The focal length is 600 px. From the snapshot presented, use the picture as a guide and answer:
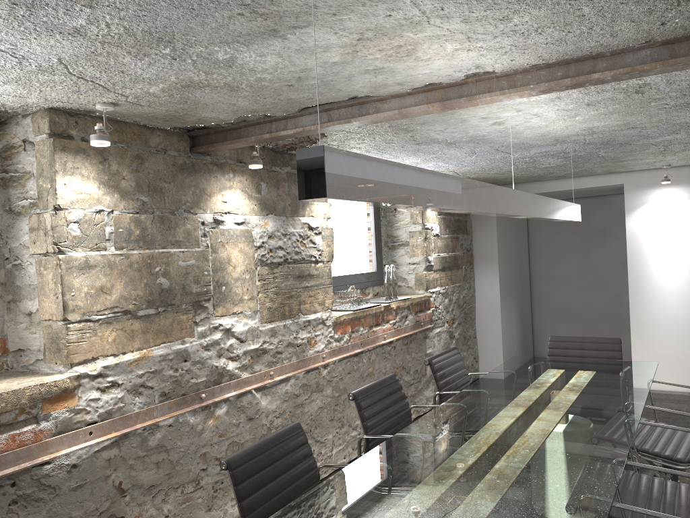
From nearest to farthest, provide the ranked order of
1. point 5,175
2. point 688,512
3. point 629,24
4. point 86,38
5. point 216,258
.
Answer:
1. point 86,38
2. point 629,24
3. point 688,512
4. point 5,175
5. point 216,258

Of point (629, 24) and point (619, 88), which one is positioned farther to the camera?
point (619, 88)

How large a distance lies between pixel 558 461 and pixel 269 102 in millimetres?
1798

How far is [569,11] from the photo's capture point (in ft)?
5.50

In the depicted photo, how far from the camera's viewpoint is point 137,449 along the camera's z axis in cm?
268

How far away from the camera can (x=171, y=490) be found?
9.37ft

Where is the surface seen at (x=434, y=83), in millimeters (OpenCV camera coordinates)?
(356, -697, 2383)

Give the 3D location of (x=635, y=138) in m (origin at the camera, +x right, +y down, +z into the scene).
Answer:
(1.90, -0.79, 3.92)

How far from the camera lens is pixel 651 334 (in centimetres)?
584

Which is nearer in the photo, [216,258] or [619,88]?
[619,88]

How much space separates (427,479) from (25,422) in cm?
150

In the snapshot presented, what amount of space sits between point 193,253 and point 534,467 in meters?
1.86

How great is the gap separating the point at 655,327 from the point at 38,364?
17.8ft

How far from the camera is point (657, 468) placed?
2160 mm

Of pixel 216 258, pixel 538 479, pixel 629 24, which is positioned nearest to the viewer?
pixel 629 24

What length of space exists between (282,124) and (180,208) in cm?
67

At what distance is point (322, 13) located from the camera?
1.60 m

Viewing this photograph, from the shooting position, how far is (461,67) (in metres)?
2.15

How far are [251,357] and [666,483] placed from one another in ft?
6.96

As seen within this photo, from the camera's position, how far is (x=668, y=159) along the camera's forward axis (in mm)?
5111

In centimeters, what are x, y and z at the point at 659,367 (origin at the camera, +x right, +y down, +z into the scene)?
(306, 106, 581)

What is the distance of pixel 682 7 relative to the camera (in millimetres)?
1686

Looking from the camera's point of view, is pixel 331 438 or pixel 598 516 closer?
pixel 598 516
